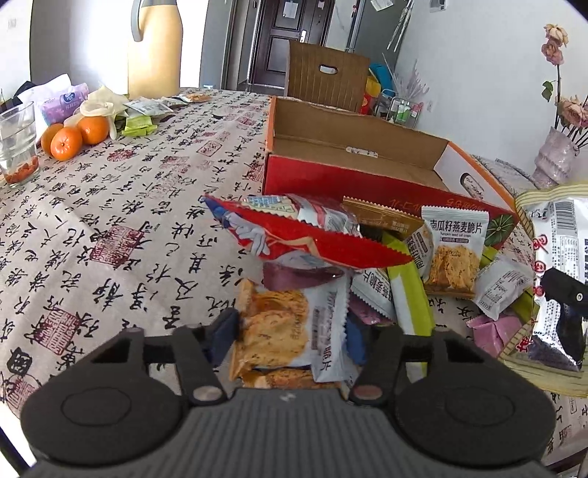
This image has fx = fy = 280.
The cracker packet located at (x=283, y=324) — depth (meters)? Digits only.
0.13

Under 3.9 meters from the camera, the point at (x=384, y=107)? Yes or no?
yes

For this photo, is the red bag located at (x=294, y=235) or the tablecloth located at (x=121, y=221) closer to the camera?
red bag

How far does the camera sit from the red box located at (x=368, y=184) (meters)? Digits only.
0.22

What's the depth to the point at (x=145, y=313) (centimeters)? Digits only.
16

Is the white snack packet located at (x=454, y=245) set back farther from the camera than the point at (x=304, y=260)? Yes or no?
yes

